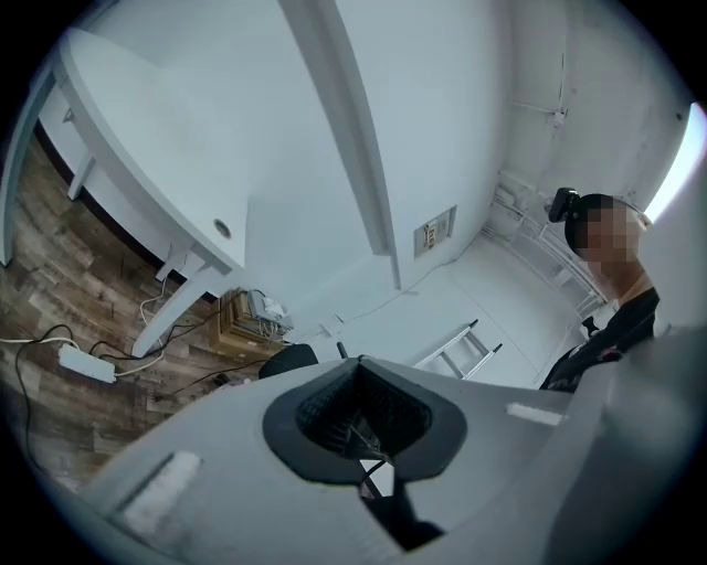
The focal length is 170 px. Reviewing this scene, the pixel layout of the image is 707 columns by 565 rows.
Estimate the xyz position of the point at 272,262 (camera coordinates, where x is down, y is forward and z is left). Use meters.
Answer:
(-0.104, 1.057, 0.564)

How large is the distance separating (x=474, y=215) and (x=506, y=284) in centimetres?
97.9

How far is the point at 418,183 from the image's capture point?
1006 mm

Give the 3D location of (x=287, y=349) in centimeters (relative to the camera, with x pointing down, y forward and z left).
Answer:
(36.5, 77.5, 34.5)

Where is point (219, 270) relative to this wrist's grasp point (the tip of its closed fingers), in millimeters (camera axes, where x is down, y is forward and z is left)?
(-71, 266, 375)

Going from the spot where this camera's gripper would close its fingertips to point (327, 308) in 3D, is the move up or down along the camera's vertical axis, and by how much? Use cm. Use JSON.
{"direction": "down", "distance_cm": 25.7}

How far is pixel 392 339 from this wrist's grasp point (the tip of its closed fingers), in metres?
1.783

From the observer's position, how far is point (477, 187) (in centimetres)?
134.7

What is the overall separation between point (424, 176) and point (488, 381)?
1.961 meters

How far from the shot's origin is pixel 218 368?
77.7cm

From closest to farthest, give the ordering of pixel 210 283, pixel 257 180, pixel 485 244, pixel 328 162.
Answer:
pixel 210 283 < pixel 257 180 < pixel 328 162 < pixel 485 244

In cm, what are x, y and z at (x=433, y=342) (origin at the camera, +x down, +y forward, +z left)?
(69.9, 162.9, -82.9)

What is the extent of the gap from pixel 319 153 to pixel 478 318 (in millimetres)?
2141

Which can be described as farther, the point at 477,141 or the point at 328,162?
the point at 477,141

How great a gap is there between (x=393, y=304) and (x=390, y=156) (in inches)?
60.31

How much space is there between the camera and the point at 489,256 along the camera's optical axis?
196.4 cm

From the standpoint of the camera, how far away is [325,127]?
2.166 feet

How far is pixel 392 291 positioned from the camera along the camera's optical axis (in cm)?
199.1

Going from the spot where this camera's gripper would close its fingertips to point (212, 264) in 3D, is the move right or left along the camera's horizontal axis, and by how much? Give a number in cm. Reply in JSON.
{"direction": "left", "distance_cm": 38.1}

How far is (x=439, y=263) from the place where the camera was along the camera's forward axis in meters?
1.972

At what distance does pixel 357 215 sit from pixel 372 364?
114.5cm

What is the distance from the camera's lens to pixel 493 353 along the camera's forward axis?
4.153ft

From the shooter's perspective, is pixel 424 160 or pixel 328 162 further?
pixel 424 160

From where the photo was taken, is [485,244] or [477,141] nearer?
[477,141]

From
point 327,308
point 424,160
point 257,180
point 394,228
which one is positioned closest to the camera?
point 257,180

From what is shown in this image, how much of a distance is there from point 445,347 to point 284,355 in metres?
1.479

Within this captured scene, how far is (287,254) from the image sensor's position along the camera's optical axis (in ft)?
3.546
